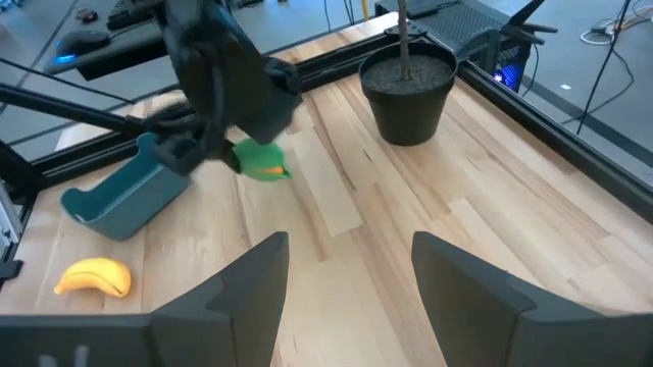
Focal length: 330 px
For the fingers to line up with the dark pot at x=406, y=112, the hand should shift 8.9 centimetres right.
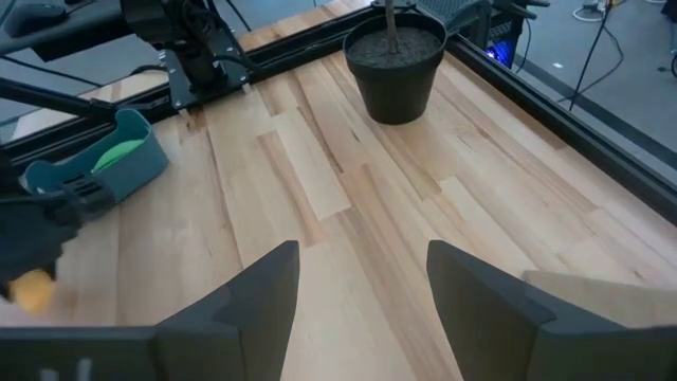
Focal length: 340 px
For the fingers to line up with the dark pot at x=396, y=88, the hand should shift 5.8 centimetres right.
